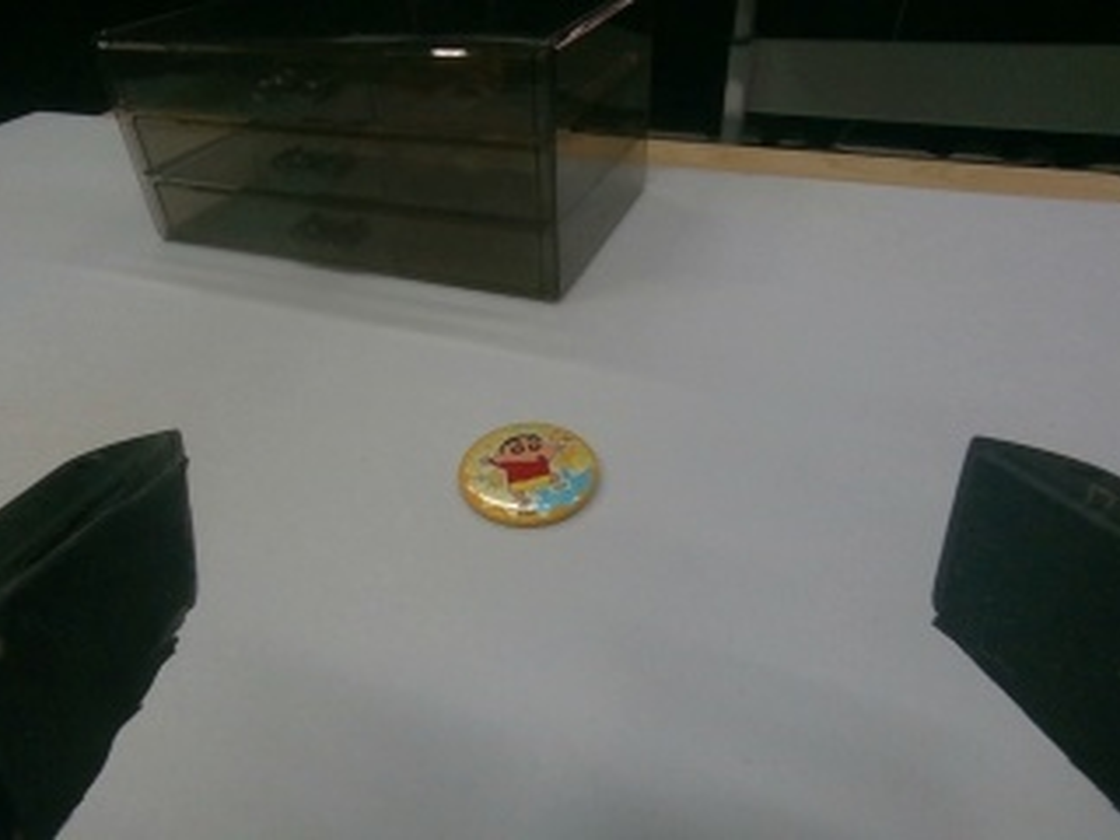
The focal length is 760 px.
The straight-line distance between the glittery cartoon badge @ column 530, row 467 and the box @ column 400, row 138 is 15.8 centimeters.
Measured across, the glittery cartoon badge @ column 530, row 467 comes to 4.3 centimeters.
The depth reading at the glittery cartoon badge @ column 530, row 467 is 24.2 centimeters.
